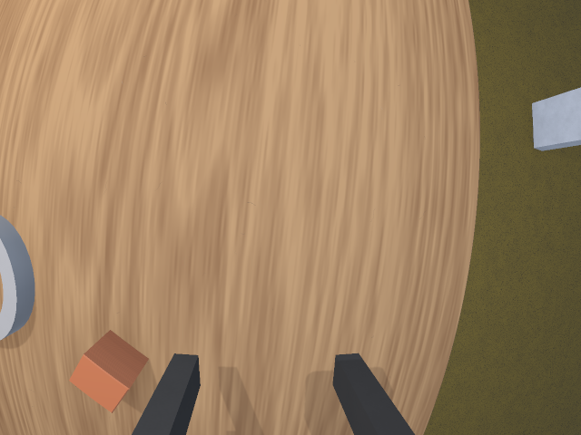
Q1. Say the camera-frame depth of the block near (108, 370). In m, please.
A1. about 0.159 m

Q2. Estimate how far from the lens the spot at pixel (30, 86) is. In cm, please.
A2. about 18.0 cm

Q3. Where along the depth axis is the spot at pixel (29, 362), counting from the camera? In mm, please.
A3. about 189 mm

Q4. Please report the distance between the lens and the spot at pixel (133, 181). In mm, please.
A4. about 195 mm

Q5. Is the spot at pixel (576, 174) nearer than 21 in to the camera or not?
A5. nope

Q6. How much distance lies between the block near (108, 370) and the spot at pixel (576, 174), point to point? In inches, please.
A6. about 63.5 in

